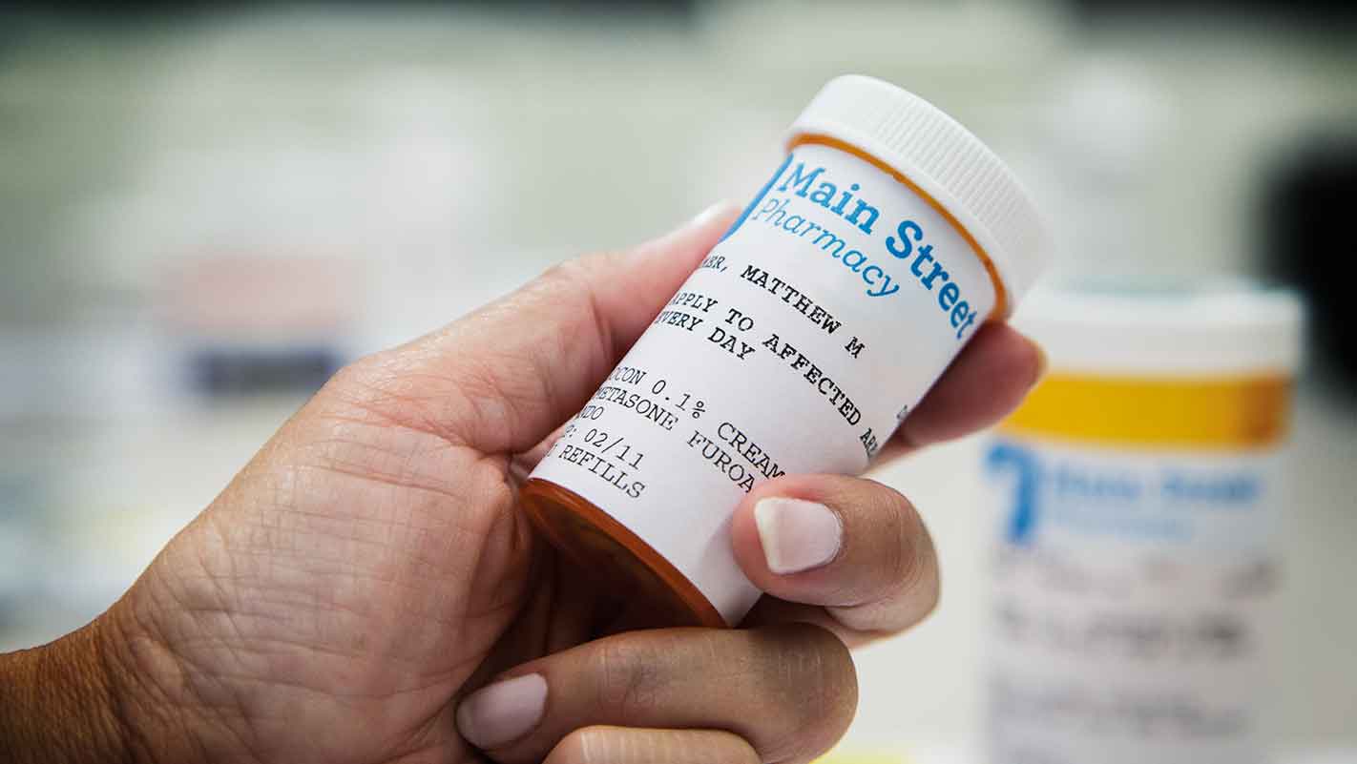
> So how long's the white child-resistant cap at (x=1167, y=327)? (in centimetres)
Approximately 4.2 centimetres
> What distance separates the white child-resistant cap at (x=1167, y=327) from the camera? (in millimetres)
Approximately 237 millimetres
